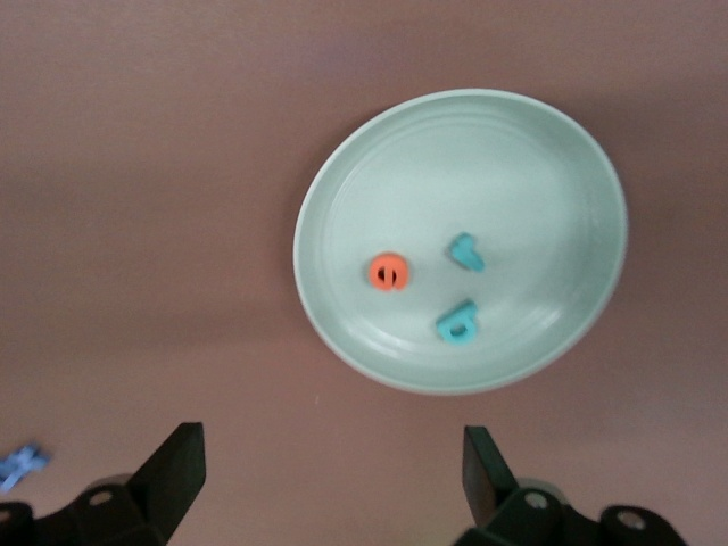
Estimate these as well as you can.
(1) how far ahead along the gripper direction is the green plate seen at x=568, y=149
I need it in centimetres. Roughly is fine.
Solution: 9 cm
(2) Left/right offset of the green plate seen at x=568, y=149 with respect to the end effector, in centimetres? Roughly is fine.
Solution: Right by 12 cm
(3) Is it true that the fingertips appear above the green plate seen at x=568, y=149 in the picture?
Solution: No
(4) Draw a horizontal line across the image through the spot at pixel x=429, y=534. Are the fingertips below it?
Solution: No
